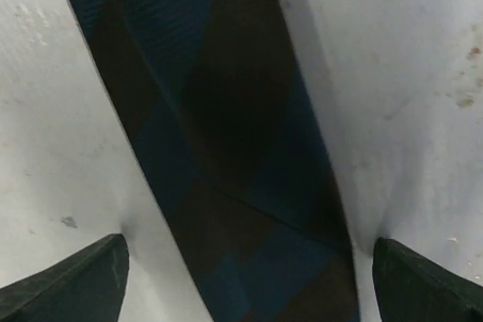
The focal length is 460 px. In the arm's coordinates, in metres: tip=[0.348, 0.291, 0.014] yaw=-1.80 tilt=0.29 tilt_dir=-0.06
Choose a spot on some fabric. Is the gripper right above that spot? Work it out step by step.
Fabric: at (178, 14)
Going straight down, the gripper lands at: (249, 245)
Offset right in the picture ≈ -0.016 m
Offset up in the picture ≈ 0.073 m
Picture right, in the arm's axes = (cos(yaw), sin(yaw)) = (cos(-1.80), sin(-1.80)) = (-0.227, -0.974)
Picture up, in the arm's axes = (-sin(yaw), cos(yaw)) = (0.974, -0.227)
Move = offset right · picture right + offset up · picture up = -0.016 · (-0.227, -0.974) + 0.073 · (0.974, -0.227) = (0.075, -0.001) m
New position = tip + move = (0.348, 0.291) + (0.075, -0.001) = (0.423, 0.290) m
Length of the move = √(0.075² + (-0.001)²) = 0.075 m
Lined up (within 0.02 m)? 0.075 ≥ 0.02, so no
